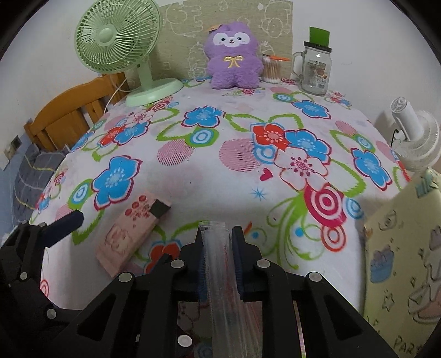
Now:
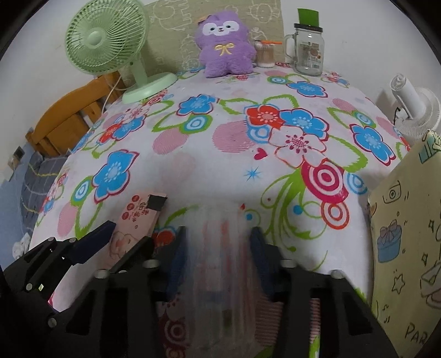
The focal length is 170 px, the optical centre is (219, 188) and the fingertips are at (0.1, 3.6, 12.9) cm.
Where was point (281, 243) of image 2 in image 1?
[285, 261]
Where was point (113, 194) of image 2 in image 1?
[115, 202]
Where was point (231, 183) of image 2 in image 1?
[237, 202]
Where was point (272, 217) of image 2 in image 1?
[277, 236]
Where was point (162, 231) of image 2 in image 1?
[168, 244]
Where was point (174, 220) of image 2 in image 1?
[180, 234]
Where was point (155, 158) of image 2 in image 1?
[159, 169]
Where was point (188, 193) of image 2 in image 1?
[193, 209]
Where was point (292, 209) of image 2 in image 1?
[294, 231]
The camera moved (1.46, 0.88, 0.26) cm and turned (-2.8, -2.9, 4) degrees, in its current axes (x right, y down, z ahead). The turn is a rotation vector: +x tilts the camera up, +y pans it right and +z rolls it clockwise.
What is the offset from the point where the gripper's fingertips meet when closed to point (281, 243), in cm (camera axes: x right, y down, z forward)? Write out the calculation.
Same point in image 1: (285, 261)
Lens distortion: too large to triangulate
Depth: about 11.7 cm
Right of the camera: about 4.7 cm
Down from the camera: about 4.1 cm
From the fingertips = (right, down, depth) - fingertips = (4.7, 4.1, 11.7) - (0.1, 3.6, 12.9) = (4.6, 0.5, -1.2) cm
Would the fingertips close on that exact spot? maybe
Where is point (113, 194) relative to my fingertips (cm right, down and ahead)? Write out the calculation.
Same point in image 1: (115, 202)
Lens distortion: noticeable, but triangulation still works here
Corrected for the turn = (115, 202) rotated by (2.8, 2.9, -4) degrees = (128, 200)
Disparity in x = 128 - 113 = 15 px
Pixels from centre = 128 - 219 = -91 px
Depth = (focal length * move right - pixels from centre * move ahead) / disparity = (170 * 1.46 - (-91) * 0.26) / 15 = (248.2 - (-23.66)) / 15 = 271.86 / 15 = 18.1 cm
Right of the camera: about -13.0 cm
Down from the camera: about 0.7 cm
From the fingertips = (right, down, depth) - fingertips = (-13.0, 0.7, 18.1) - (0.1, 3.6, 12.9) = (-13.1, -2.9, 5.2) cm
Would the fingertips close on that exact spot? no
